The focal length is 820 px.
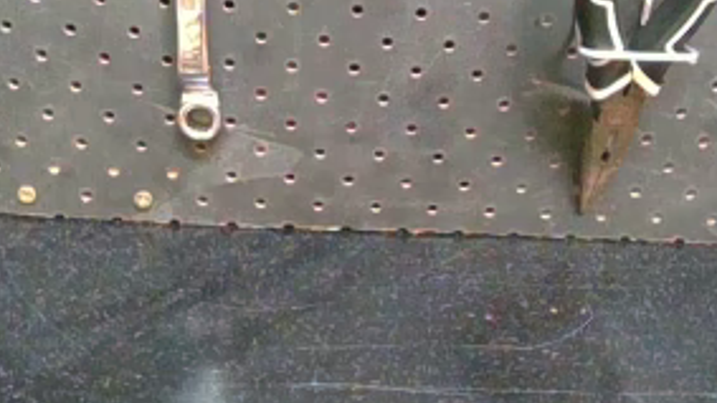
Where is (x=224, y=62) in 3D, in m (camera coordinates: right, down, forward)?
(-0.057, -0.059, 0.344)

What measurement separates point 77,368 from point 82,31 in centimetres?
13.5

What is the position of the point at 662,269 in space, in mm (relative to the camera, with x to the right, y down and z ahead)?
(136, 30, 370)

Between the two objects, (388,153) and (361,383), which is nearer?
(361,383)

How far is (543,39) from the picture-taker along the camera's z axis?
34.0 centimetres

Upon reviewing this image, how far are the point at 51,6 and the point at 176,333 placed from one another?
142 mm

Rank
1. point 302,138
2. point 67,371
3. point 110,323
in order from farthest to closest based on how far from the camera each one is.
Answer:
point 302,138
point 110,323
point 67,371

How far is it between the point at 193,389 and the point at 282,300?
0.185 feet

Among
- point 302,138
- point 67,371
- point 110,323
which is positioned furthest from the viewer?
point 302,138

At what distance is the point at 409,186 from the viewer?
374 millimetres

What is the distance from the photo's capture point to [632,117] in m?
0.346

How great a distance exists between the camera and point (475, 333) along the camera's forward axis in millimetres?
332

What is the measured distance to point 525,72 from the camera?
347mm

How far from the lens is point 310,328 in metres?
0.331

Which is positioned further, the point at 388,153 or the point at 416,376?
the point at 388,153

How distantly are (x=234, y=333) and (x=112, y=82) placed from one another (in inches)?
4.66

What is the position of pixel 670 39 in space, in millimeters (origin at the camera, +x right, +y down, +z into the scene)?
(118, -61, 306)

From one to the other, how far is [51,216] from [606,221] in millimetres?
257

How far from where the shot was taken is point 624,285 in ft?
1.182

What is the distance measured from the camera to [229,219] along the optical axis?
0.381 m

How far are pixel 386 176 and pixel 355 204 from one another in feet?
0.065

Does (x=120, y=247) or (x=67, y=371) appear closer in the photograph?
(x=67, y=371)

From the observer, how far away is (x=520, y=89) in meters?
0.351
